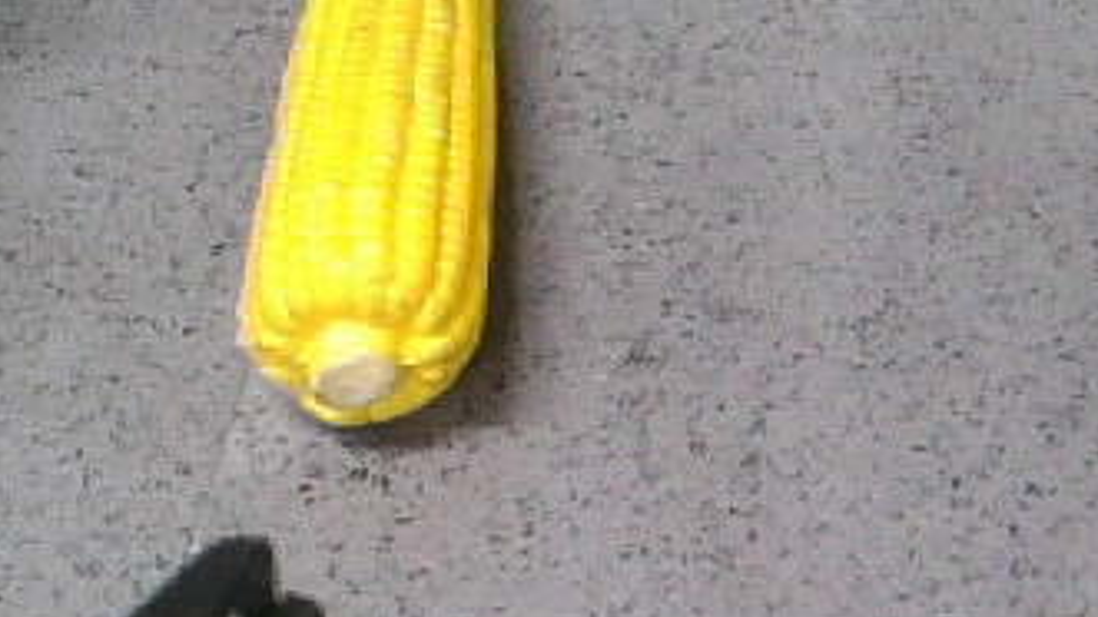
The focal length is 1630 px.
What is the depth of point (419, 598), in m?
0.313
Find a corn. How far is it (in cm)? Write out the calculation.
Pixel: (363, 293)
Endpoints: (280, 118), (493, 157)
Size in the image = sqrt((493 - 280)^2 + (157 - 118)^2) = 217 px
Real size ≈ 4.5 cm
Distance = focal length * real size / size in the image = 1630 * 4.5 / 217 = 33.8 cm
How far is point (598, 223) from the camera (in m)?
0.383
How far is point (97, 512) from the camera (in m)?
0.328
